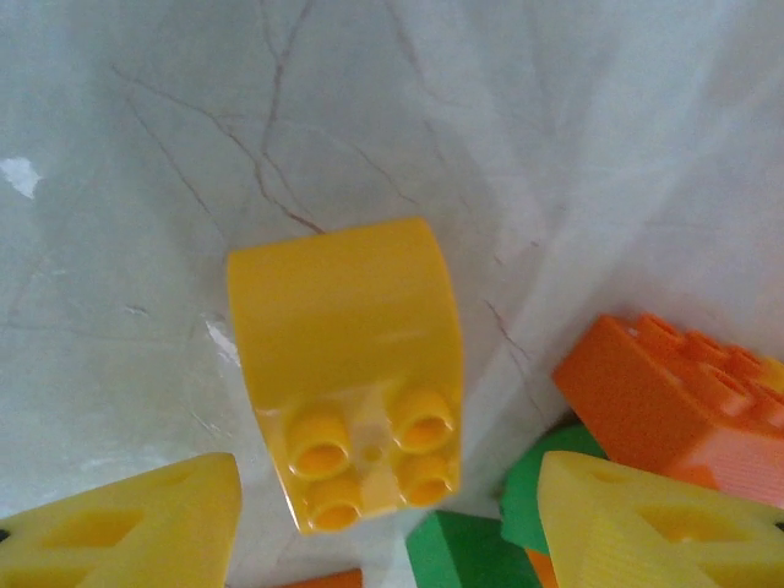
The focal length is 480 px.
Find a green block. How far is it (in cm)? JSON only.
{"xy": [456, 550], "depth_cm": 12.3}
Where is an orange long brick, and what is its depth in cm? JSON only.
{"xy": [676, 404], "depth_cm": 8.3}
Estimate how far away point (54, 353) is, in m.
0.08
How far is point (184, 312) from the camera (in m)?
0.08
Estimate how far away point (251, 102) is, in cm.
6.2
